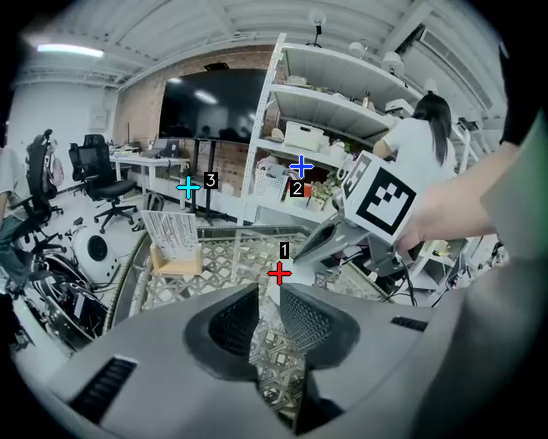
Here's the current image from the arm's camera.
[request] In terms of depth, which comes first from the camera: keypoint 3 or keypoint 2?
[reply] keypoint 2
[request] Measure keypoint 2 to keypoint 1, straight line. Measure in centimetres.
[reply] 144.9
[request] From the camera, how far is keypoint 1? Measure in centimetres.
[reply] 21.8
